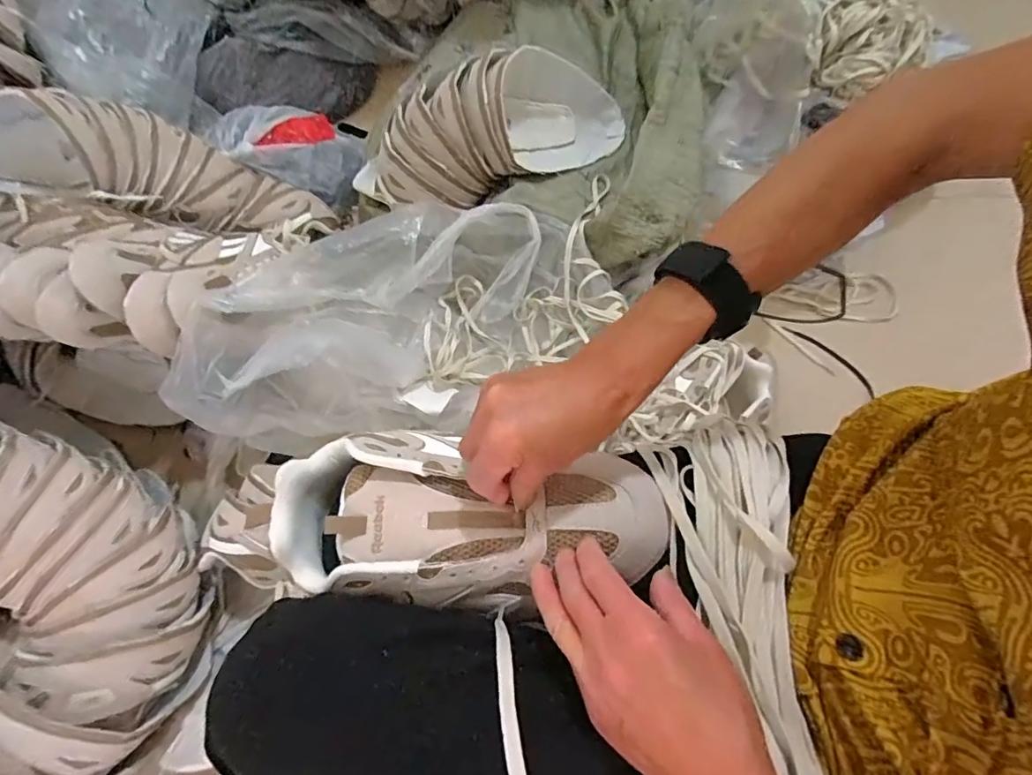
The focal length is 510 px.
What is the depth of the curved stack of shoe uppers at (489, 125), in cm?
75.7
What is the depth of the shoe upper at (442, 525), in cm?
33.6
